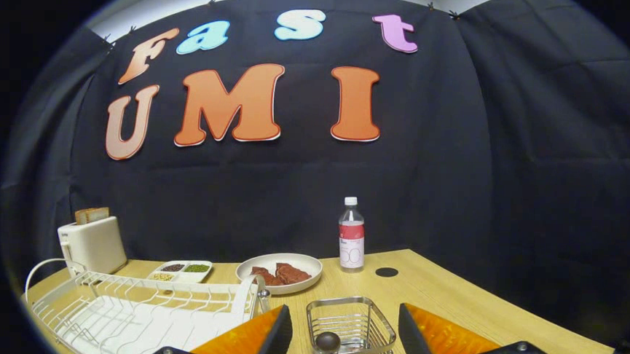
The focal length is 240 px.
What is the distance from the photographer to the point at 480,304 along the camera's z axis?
0.859ft

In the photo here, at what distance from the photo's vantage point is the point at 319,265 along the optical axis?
20.25 inches

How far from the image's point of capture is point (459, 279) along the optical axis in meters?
0.380

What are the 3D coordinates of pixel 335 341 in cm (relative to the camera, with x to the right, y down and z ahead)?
(1.6, 18.7, 18.5)

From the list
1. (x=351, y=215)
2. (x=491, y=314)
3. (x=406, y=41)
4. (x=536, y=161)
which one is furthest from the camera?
(x=406, y=41)

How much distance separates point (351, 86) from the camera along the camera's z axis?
76.0 centimetres

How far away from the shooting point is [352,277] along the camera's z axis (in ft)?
1.569

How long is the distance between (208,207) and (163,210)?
17.6 centimetres

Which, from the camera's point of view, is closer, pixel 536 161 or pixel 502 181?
pixel 536 161

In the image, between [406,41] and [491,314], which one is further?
[406,41]

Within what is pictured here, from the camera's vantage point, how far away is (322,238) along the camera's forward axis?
707 millimetres

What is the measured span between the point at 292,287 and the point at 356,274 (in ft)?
0.544

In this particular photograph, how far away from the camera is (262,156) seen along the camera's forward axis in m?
0.714

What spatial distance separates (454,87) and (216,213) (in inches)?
39.06

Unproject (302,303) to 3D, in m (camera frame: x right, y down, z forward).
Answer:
(-0.028, 0.252, 0.364)

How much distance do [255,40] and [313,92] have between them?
0.367 metres

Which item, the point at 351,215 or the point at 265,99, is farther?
the point at 265,99

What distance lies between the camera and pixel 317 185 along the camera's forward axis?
721 millimetres

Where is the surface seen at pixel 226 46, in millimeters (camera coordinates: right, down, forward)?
(-351, -584, 739)

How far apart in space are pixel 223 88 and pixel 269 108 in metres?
0.195

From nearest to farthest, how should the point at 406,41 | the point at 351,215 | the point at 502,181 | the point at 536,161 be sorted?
the point at 351,215, the point at 536,161, the point at 502,181, the point at 406,41

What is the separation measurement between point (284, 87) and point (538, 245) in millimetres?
1107

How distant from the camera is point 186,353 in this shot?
0.064 meters
